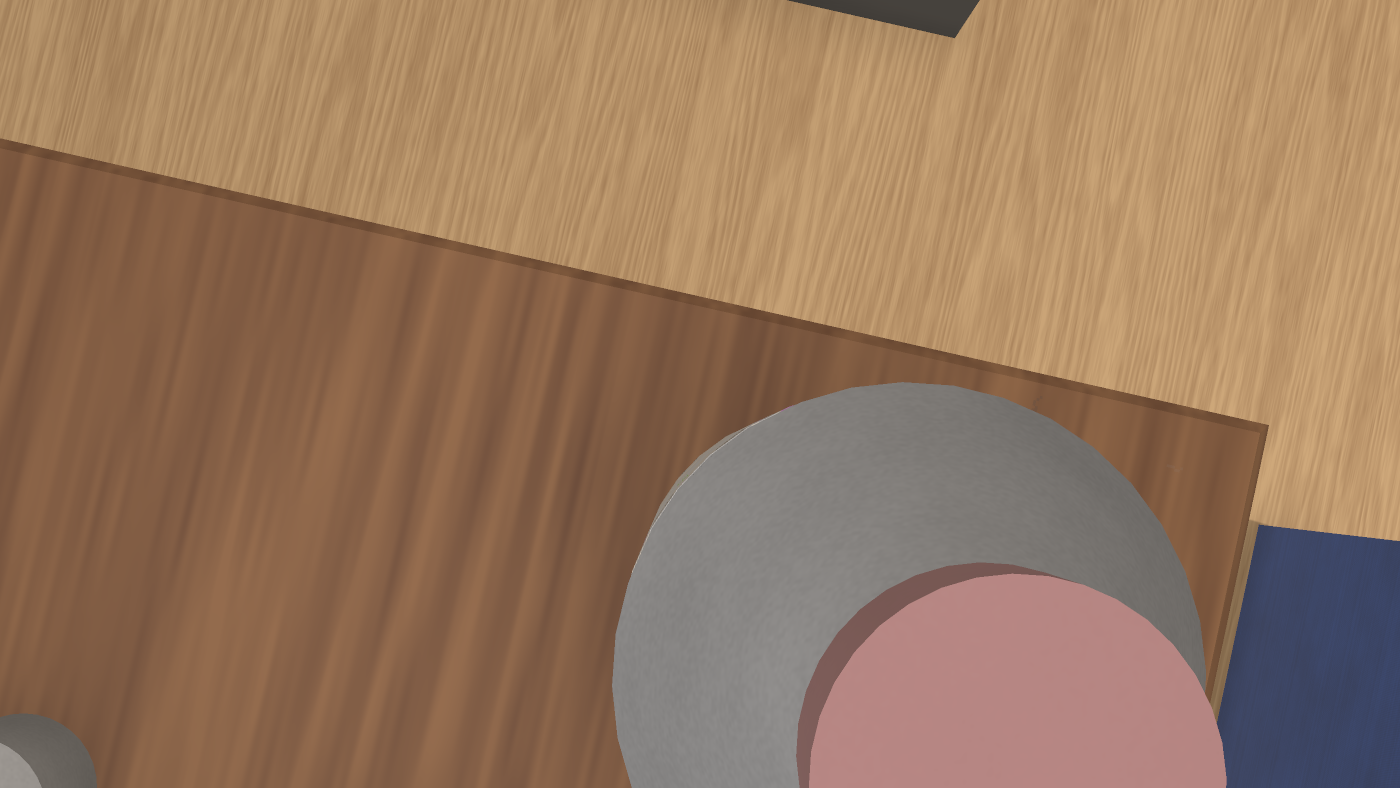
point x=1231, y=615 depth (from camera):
108 centimetres.
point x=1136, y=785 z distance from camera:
12 centimetres.
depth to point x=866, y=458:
16 centimetres.
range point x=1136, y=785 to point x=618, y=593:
19 centimetres.
